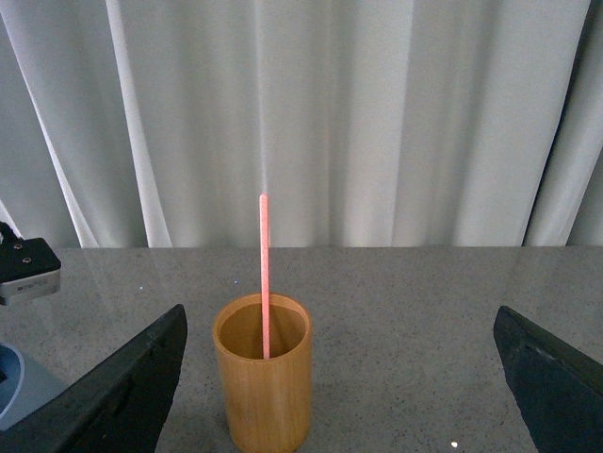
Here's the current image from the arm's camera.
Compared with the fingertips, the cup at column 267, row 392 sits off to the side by 35 mm left.
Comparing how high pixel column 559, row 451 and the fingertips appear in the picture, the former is lower.
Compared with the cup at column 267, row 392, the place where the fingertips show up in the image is higher.
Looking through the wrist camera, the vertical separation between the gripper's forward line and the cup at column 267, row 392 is 186 mm down.
